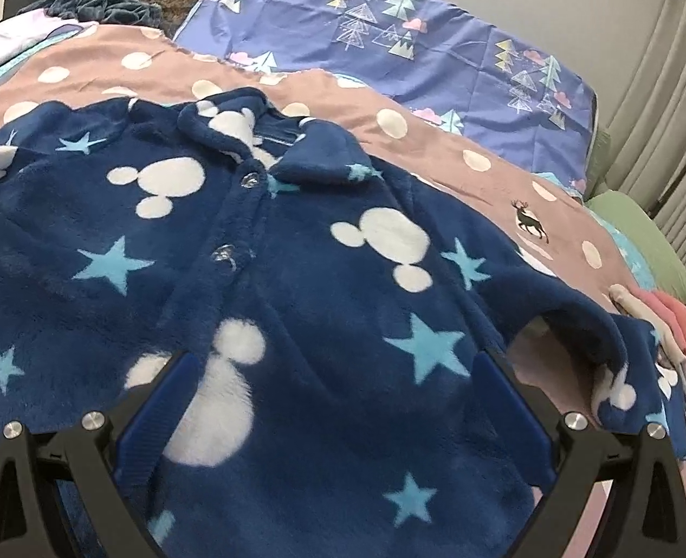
What's the distance to pixel 433,332 from the camera position, in millimetres? -> I'd estimate 208 millimetres.
Please determine how far apart pixel 374,95 and pixel 88,347 are. (in millimetres) -> Approximately 693 millimetres.
Camera-to-pixel 374,95 range, in millimetres? -> The camera is 635 millimetres from pixel 374,95.
how much behind pixel 394,525 is pixel 424,201
(in millimetres) -> Something like 188 millimetres.
depth of pixel 88,347
(in millimetres) -> About 123 millimetres from the camera.
From the camera's point of view, is pixel 362,53 or pixel 95,213 farther away? -> I'd go with pixel 362,53.
what is distance between pixel 394,525 and pixel 433,332
(in millimetres) -> That's roughly 123 millimetres.
